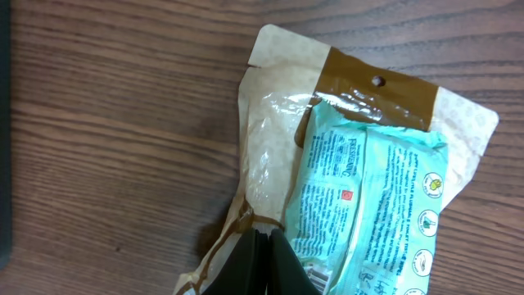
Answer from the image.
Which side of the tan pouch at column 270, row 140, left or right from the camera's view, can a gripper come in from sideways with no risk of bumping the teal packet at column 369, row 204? left
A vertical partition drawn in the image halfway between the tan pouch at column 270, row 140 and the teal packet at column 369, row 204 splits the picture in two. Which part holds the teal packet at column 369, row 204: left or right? right
